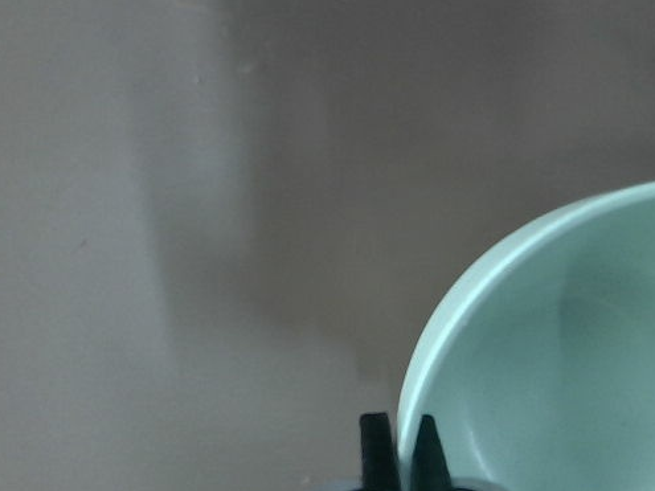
Q1. How far is point x=324, y=352 from me, looking through this camera?
A: 0.205 metres B: 0.298 metres
A1. A

Q2. Quick check: how far is point x=417, y=226 from point x=207, y=171?
A: 0.047 metres B: 0.069 metres
A2. B

Q3. How far is point x=483, y=340 away from point x=73, y=58?
A: 0.298 metres B: 0.145 metres C: 0.071 metres D: 0.035 metres
A3. B

Q4. depth from camera for point x=483, y=340
A: 0.176 metres B: 0.350 metres
A4. A

Q5. Distance of point x=597, y=449 from the lens?
A: 0.120 metres B: 0.077 metres C: 0.186 metres D: 0.289 metres
A5. C

